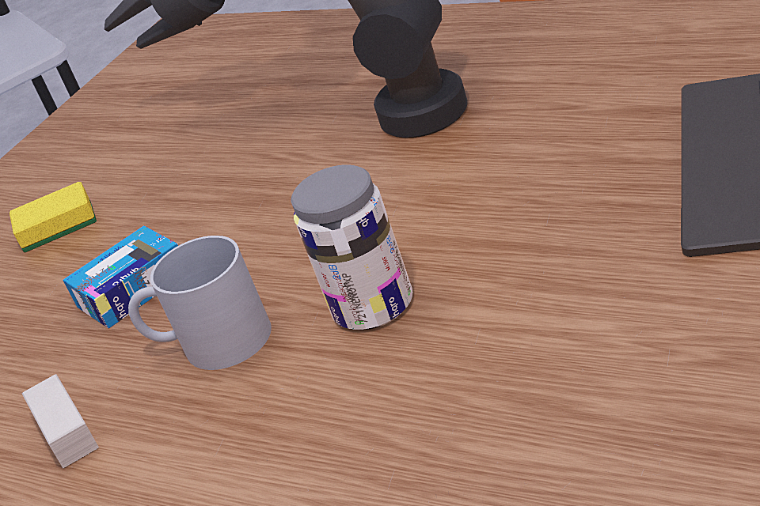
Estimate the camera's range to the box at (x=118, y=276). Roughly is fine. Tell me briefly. Estimated at 1.3 metres.
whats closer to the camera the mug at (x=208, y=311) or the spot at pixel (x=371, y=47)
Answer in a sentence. The mug at (x=208, y=311) is nearer the lens.
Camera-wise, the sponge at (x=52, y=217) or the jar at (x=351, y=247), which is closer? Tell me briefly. the jar
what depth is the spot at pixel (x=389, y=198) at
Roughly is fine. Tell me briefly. 1.4 metres.
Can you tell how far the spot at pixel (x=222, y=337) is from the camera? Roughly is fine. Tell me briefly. Roughly 1.2 metres.
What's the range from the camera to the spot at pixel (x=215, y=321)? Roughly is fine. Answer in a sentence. That's 1.2 metres.
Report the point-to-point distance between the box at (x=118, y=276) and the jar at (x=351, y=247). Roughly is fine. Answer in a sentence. They're about 0.3 metres apart.
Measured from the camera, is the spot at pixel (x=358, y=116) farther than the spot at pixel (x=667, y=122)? yep
